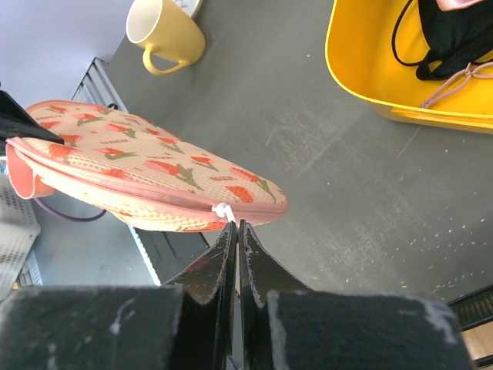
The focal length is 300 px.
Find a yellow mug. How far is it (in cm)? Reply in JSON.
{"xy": [159, 27], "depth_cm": 41.6}
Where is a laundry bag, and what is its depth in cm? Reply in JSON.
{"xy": [119, 163], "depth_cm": 18.1}
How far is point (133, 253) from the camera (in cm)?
54.3
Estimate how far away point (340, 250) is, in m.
0.343
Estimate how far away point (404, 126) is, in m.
0.319
